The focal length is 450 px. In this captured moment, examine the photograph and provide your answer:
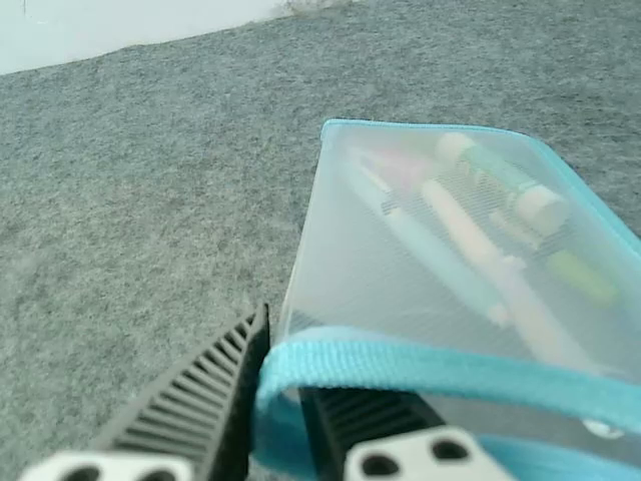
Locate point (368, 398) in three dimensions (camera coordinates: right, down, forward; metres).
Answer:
(0.010, 0.032, 0.092)

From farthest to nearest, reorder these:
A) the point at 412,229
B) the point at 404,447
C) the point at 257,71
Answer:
the point at 257,71, the point at 412,229, the point at 404,447

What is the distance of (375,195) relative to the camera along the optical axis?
0.226m

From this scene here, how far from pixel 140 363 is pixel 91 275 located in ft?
0.204

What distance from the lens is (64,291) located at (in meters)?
0.232

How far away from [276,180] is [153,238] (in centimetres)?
7.5

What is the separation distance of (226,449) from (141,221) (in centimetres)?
19.6

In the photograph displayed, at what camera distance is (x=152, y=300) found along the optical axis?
0.222 m

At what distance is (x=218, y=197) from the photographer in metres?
0.257

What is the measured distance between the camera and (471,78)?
0.297 m

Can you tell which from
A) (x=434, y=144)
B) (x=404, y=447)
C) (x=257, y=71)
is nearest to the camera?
(x=404, y=447)

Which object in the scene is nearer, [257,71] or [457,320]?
[457,320]

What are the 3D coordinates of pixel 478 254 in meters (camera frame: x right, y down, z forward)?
(0.071, 0.006, 0.199)

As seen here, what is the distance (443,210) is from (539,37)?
0.185 m

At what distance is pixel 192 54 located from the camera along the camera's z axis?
353 millimetres

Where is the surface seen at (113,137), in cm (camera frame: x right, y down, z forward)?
(-13.5, -6.9, 30.1)

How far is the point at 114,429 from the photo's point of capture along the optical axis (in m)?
0.081

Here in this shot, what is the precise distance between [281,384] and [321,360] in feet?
0.036

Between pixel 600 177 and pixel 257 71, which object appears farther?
pixel 257 71

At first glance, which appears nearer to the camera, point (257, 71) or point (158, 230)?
point (158, 230)

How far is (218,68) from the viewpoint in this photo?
13.30 inches

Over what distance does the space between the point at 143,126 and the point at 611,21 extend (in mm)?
331

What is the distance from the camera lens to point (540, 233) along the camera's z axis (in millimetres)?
204
